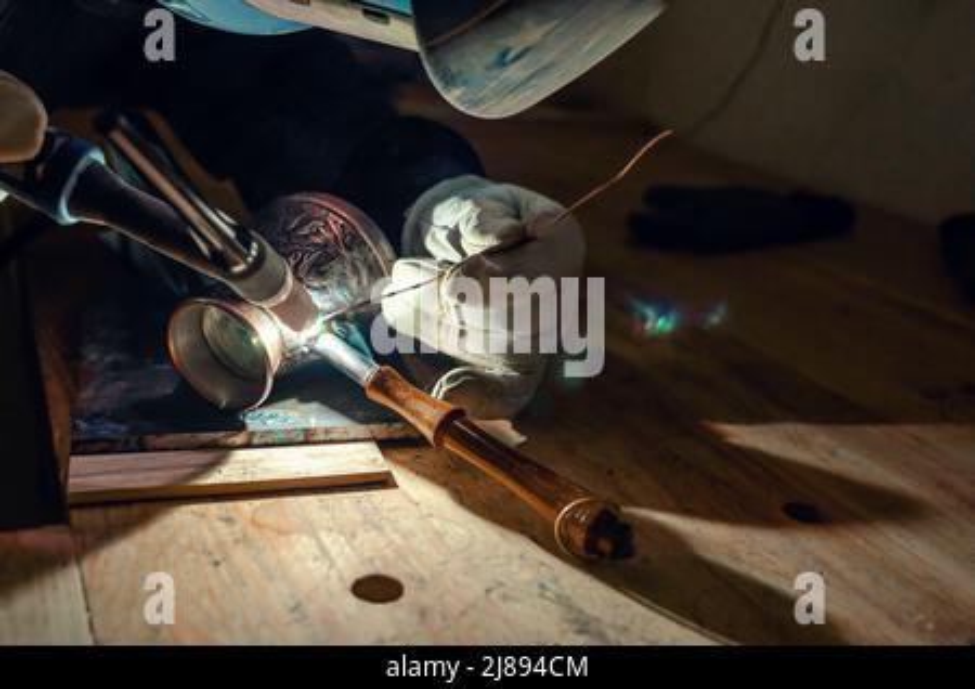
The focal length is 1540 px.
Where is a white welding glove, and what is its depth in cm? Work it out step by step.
Position in the image: (453, 302)
Edge pixels: (477, 417), (484, 180)
Apparent size = sqrt((484 - 477)^2 + (417 - 180)^2) = 237 px
Physical size ≈ 13.1 cm
Distance = focal length * physical size / apparent size = 1540 * 13.1 / 237 = 85.1 cm
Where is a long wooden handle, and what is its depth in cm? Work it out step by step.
Position in the image: (510, 471)
Edge pixels: (373, 375), (631, 553)
Apparent size = sqrt((631 - 373)^2 + (553 - 375)^2) = 313 px
Physical size ≈ 15.0 cm
Distance = focal length * physical size / apparent size = 1540 * 15.0 / 313 = 73.8 cm
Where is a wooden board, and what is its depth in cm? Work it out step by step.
Position in the image: (224, 473)
Edge pixels: (68, 482), (384, 464)
Apparent size = sqrt((384 - 68)^2 + (482 - 464)^2) = 317 px
Physical size ≈ 15.8 cm
Distance = focal length * physical size / apparent size = 1540 * 15.8 / 317 = 76.8 cm
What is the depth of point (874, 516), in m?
0.797
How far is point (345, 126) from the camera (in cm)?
101.8
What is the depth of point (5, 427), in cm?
83.2
